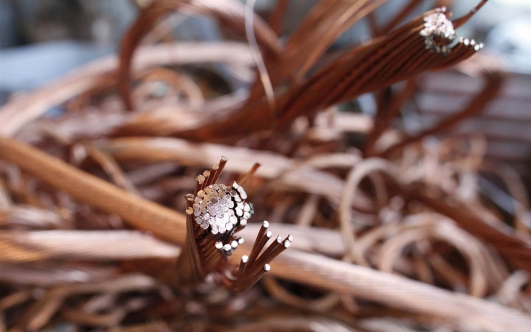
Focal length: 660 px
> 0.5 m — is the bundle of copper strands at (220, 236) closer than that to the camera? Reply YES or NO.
YES.
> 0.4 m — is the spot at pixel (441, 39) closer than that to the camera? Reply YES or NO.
YES.
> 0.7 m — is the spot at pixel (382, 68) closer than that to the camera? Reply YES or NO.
YES.
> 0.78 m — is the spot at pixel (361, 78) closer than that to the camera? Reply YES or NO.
YES.
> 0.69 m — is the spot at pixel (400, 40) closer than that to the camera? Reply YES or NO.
YES.
